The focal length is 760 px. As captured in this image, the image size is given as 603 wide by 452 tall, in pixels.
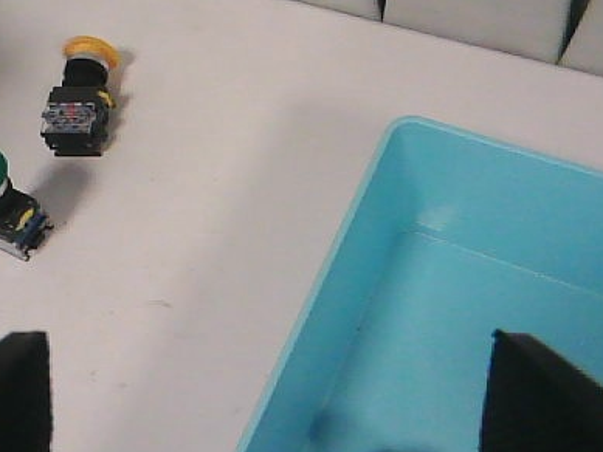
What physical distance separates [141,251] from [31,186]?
9.5cm

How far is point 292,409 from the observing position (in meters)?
0.361

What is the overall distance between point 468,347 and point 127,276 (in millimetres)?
207

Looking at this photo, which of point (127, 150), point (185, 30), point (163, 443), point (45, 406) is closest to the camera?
point (45, 406)

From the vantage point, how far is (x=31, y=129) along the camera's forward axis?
528mm

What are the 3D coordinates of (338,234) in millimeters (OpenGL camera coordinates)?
(17, -4, -354)

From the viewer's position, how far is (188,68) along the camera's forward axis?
1.804 ft

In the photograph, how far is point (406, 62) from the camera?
0.541 metres

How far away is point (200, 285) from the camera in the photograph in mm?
465

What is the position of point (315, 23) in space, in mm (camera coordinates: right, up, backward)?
(10, 150, -564)

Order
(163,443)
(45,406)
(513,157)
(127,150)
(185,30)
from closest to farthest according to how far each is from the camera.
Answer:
(45,406)
(513,157)
(163,443)
(127,150)
(185,30)

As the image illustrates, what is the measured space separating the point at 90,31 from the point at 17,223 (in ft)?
0.632

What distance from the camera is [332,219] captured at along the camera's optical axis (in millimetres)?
483

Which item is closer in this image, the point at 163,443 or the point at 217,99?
the point at 163,443

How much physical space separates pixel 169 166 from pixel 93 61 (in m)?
0.092

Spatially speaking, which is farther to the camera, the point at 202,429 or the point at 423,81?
the point at 423,81

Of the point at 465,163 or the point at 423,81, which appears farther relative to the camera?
the point at 423,81

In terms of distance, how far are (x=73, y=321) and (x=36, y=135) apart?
147 millimetres

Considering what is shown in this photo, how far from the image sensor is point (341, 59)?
0.547 m

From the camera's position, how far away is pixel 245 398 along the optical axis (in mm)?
429

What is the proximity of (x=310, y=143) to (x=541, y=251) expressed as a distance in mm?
166

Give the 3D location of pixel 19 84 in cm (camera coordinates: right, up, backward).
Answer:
(-20.7, 10.4, -55.0)

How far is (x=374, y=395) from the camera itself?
0.422 m
